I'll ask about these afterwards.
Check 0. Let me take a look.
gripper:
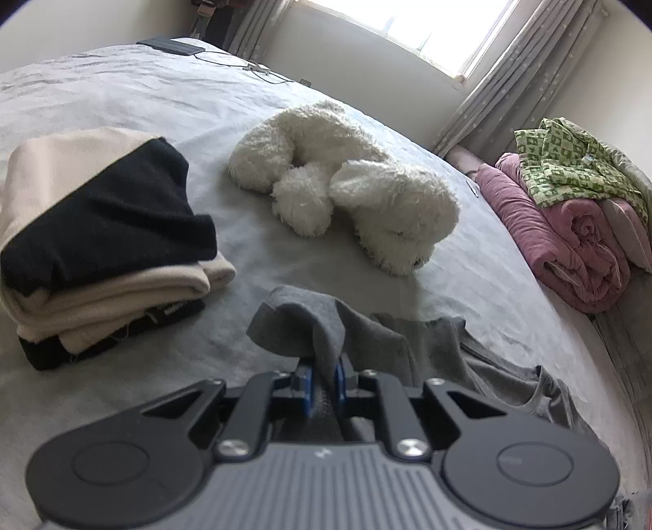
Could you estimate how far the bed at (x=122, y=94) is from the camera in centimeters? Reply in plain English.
The bed at (x=122, y=94) lies at roughly 38.5 cm from the camera.

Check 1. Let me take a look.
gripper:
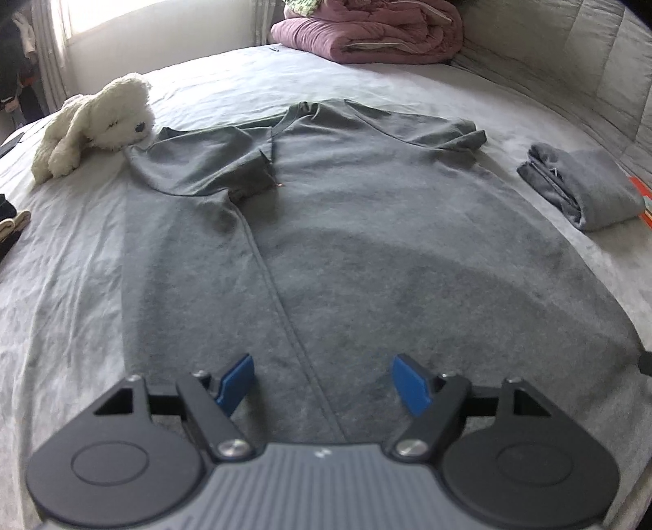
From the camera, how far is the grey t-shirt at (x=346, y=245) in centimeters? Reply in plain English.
From the viewpoint of this photo, the grey t-shirt at (x=346, y=245) is 21.8 cm away.

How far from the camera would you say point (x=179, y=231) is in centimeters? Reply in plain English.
The camera is separated from point (x=179, y=231) by 22.8 cm.

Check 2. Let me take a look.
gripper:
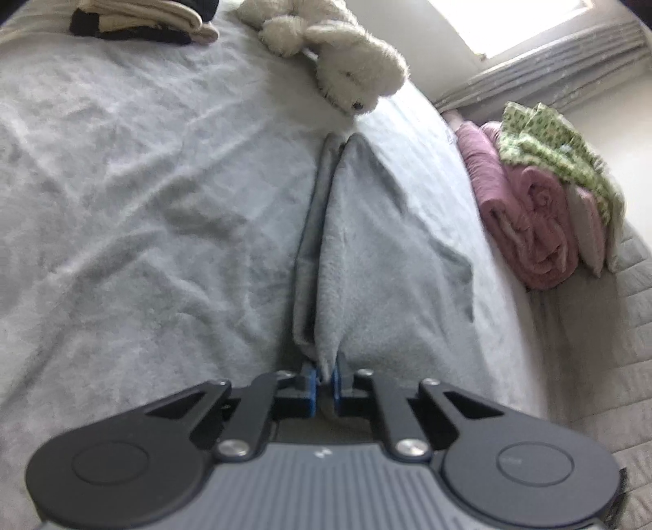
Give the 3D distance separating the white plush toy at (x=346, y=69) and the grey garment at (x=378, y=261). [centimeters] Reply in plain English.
The distance separating the white plush toy at (x=346, y=69) and the grey garment at (x=378, y=261) is roughly 27.9 cm.

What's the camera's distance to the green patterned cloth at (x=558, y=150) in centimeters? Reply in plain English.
The distance between the lens and the green patterned cloth at (x=558, y=150) is 75.4 cm.

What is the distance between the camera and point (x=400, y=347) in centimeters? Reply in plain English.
In this image, the depth of point (x=400, y=347) is roughly 22.3 cm.

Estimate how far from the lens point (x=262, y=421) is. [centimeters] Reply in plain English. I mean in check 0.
Measured from the camera, point (x=262, y=421) is 7.2 cm away.

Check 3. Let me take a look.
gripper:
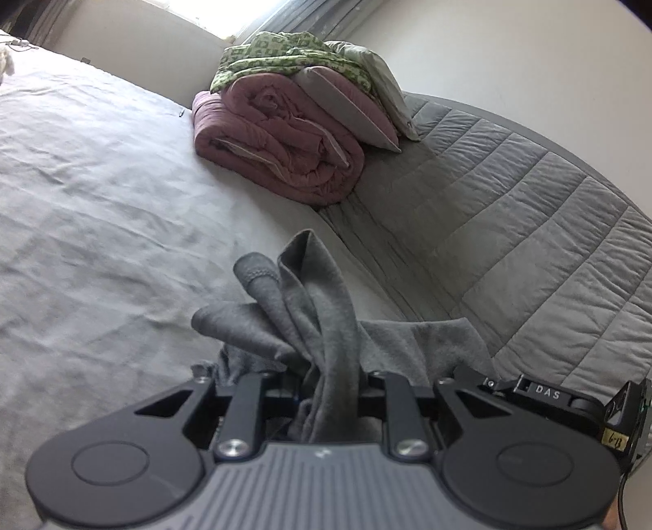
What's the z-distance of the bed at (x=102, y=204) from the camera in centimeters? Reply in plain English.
From where the picture was taken, the bed at (x=102, y=204) is about 29.2 cm away.

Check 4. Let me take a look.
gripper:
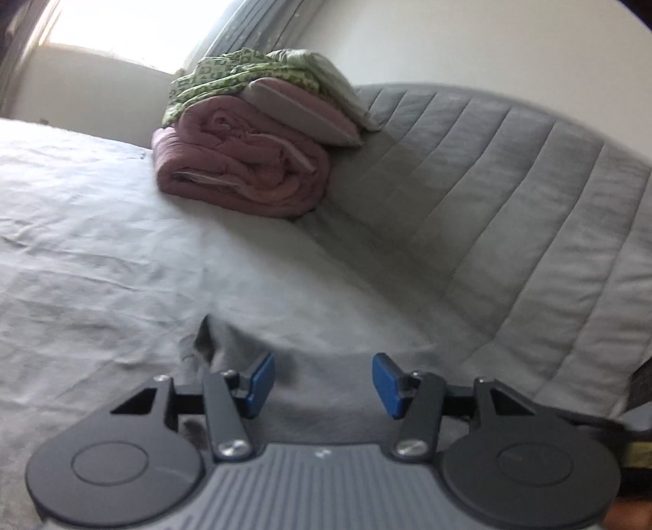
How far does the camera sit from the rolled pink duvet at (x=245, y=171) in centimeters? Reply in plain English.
Seen from the camera, the rolled pink duvet at (x=245, y=171) lies at a depth of 79.6 cm.

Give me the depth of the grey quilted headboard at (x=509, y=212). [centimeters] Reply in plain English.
The camera sees the grey quilted headboard at (x=509, y=212) at a depth of 53.7 cm.

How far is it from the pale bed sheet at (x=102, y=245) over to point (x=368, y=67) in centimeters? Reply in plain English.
The actual distance between the pale bed sheet at (x=102, y=245) and point (x=368, y=67) is close to 137.3 cm.

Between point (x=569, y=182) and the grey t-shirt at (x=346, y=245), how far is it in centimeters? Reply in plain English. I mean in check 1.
The actual distance between the grey t-shirt at (x=346, y=245) and point (x=569, y=182) is close to 28.3 cm.

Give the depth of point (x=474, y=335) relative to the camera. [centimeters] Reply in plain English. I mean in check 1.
The photo places point (x=474, y=335) at a depth of 17.2 cm.

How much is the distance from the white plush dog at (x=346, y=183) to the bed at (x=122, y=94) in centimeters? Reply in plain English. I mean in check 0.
The actual distance between the white plush dog at (x=346, y=183) and the bed at (x=122, y=94) is close to 47.6 cm.

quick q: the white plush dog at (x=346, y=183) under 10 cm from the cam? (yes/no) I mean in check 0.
No.

